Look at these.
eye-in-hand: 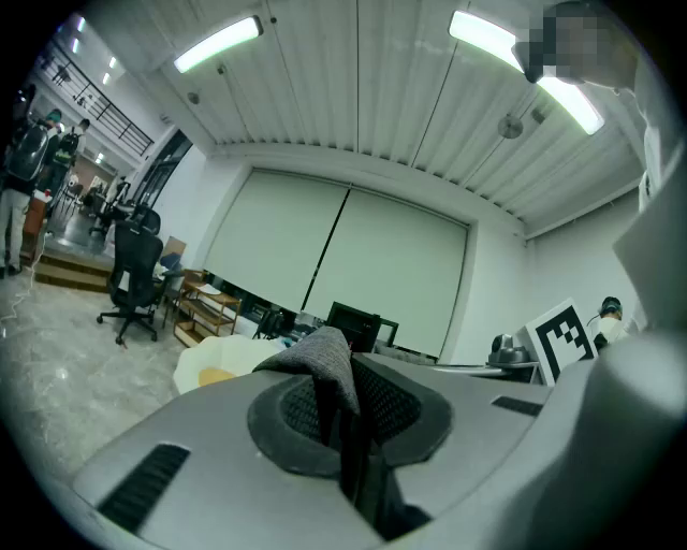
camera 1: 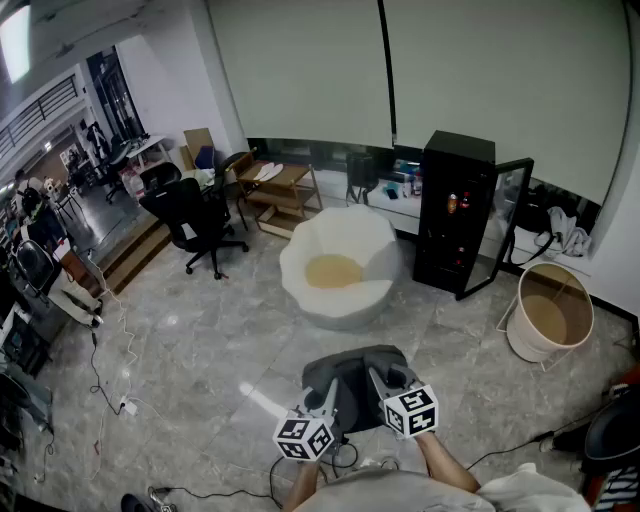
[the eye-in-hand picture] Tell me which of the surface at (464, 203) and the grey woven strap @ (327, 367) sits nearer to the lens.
grey woven strap @ (327, 367)
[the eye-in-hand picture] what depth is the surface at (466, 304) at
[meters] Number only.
1.54
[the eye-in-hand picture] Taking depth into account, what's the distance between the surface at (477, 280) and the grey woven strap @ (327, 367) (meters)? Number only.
2.12
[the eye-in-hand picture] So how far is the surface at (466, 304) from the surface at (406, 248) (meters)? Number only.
0.94
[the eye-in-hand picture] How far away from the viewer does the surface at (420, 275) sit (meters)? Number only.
1.80
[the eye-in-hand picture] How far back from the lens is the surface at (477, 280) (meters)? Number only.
1.55
